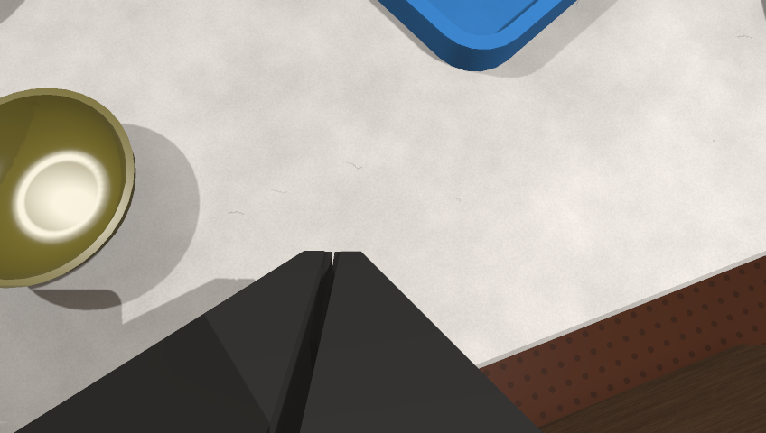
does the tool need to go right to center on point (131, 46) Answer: no
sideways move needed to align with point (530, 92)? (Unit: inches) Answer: right: 3.2 inches
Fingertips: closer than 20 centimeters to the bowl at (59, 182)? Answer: yes
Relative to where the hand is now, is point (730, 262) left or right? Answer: right
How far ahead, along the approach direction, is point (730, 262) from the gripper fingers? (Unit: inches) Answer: approximately 2.4 inches
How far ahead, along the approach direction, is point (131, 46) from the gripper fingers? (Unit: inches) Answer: approximately 5.3 inches
